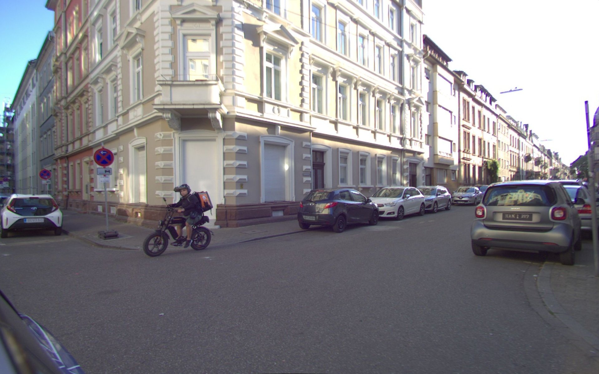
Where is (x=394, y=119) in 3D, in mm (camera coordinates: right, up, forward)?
(7206, 4683, 22590)

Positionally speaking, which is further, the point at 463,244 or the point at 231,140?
the point at 231,140

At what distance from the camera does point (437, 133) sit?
89.7ft

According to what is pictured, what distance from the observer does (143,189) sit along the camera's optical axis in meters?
13.7

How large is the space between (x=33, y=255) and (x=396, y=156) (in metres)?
20.2

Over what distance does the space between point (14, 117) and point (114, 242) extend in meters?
63.2

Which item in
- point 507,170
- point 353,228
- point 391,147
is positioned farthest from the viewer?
point 507,170

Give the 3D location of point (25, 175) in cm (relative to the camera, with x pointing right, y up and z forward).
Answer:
(-3723, 147, 4306)

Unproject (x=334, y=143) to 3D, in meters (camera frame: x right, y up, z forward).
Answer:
(2.13, 2.24, 16.72)

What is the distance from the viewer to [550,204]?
18.3 ft

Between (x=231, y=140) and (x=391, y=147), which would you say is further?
(x=391, y=147)

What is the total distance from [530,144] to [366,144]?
248 ft

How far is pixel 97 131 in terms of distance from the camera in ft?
60.1

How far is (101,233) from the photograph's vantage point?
1129cm

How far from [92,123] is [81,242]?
40.3 ft

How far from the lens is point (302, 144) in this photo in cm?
1454

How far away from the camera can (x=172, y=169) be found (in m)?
11.7

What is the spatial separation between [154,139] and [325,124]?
26.9 feet

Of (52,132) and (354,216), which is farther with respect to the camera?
(52,132)

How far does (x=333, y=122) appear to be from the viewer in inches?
656

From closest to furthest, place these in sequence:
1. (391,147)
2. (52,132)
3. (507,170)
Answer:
1. (391,147)
2. (52,132)
3. (507,170)

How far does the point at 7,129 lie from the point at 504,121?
83.2 metres

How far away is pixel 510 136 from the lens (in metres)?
55.6
